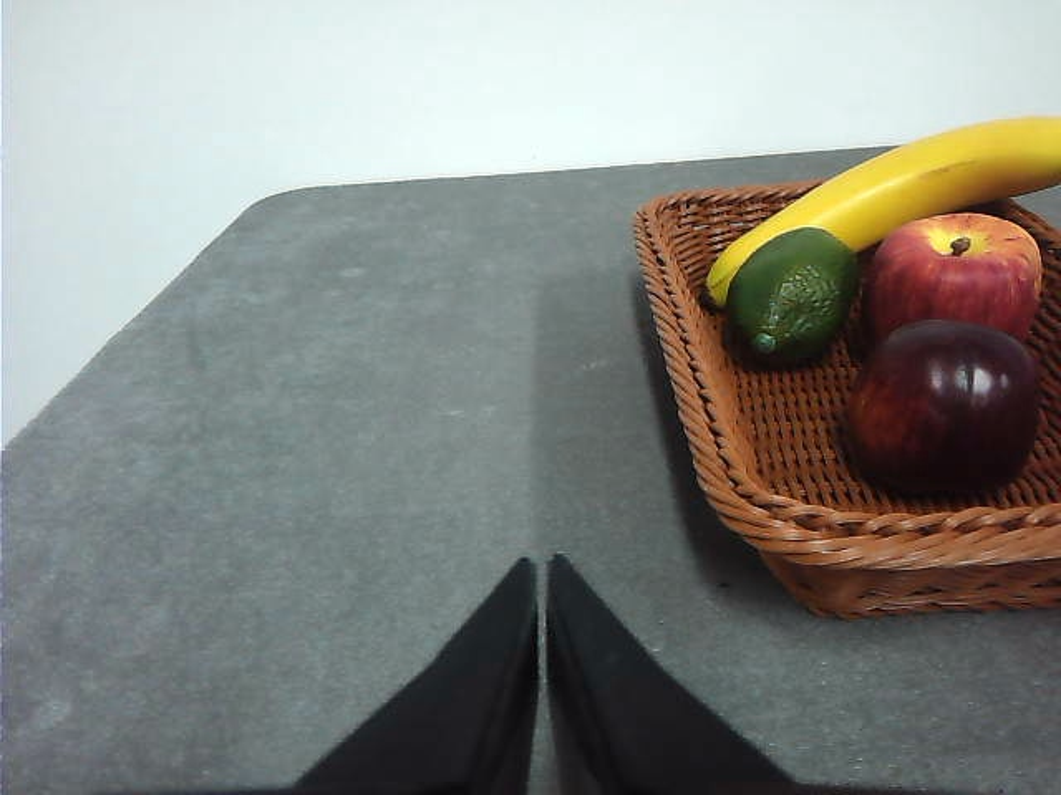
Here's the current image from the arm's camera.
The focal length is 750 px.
The green fruit located at (793, 290), when compared with the banana located at (1000, 158) in the photo, sits on the left.
Measured against the red-and-yellow apple located at (959, 265), the green fruit located at (793, 290) falls to the left in the image.
The wicker basket located at (856, 547) reaches the red-and-yellow apple located at (959, 265) after moving, by the camera's directions, 84 mm right, 94 mm up and 102 mm forward.
Sliding the green fruit located at (793, 290) over to the wicker basket located at (856, 547) would move it in the image in this vertical direction: down.
Pushing the wicker basket located at (856, 547) to the banana located at (1000, 158) moves it, in depth from the camera, farther
Judged by distance to the camera, the wicker basket located at (856, 547) versus the green fruit located at (793, 290) is closer.
